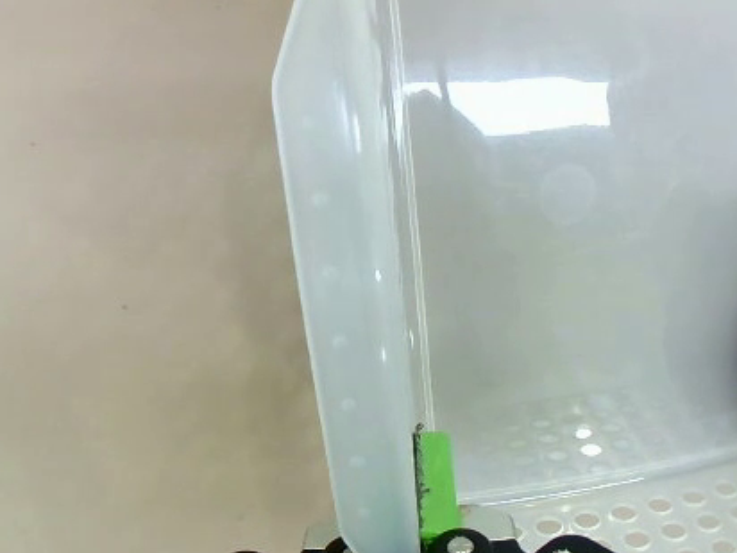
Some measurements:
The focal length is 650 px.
| depth to the point at x=623, y=74 | 154 mm |
| distance the point at x=494, y=475 to the point at x=680, y=131 | 116 mm |
| closer to viewer the point at x=680, y=131 vs the point at x=494, y=475 | the point at x=680, y=131 |
| depth margin the point at x=160, y=251 over the point at x=383, y=469 | 75 mm |
| d(the point at x=203, y=63, the point at x=383, y=469) | 110 mm |
